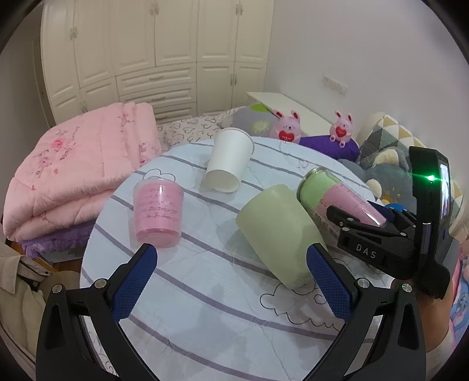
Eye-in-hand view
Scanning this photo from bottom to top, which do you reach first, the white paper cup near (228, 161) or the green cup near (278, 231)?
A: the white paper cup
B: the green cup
B
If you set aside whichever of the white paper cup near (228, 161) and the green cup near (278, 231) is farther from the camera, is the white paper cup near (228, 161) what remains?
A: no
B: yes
A
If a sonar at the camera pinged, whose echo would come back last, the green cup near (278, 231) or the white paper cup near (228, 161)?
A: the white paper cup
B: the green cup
A
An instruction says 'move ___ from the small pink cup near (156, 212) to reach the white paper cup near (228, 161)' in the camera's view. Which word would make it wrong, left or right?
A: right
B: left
B
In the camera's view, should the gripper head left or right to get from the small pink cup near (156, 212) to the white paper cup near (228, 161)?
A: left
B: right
B
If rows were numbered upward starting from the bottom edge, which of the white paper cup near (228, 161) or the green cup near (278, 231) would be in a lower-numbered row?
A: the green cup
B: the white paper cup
A
